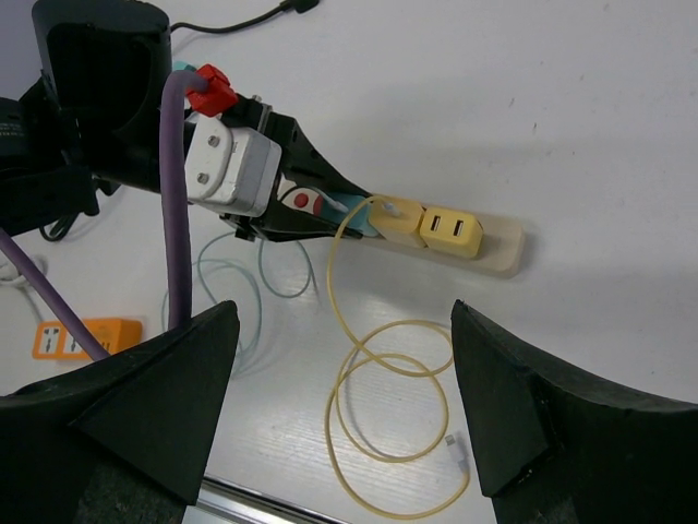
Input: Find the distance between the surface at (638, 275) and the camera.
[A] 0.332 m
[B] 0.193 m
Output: [A] 0.332 m
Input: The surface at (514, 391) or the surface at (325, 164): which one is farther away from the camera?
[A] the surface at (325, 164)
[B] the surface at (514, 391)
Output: [A] the surface at (325, 164)
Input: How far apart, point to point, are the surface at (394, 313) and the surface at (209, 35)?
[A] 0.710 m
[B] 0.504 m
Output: [B] 0.504 m
